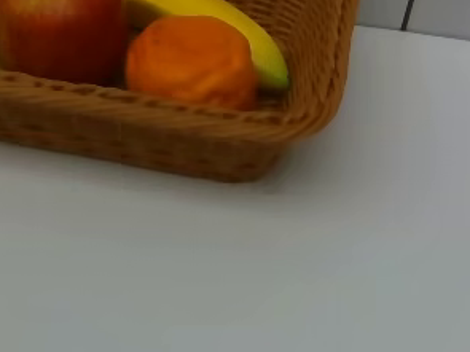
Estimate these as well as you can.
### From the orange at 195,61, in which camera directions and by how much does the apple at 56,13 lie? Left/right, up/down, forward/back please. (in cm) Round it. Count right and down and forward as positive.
(-8, -3, +0)

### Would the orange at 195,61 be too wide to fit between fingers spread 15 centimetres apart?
No.

